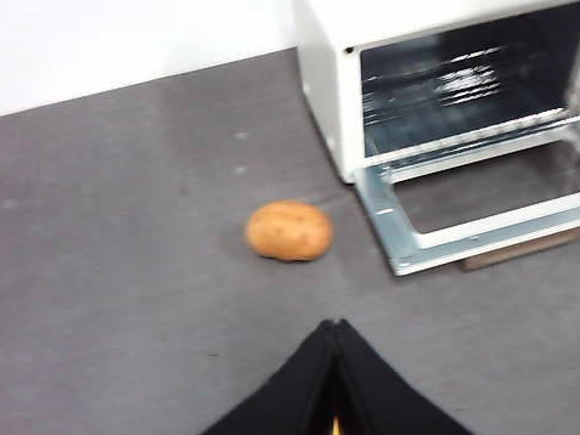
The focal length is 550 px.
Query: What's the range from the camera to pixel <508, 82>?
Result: 725 mm
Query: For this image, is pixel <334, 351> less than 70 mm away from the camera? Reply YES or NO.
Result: NO
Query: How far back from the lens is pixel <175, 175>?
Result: 732 mm
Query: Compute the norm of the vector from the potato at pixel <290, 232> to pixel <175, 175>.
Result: 231 mm
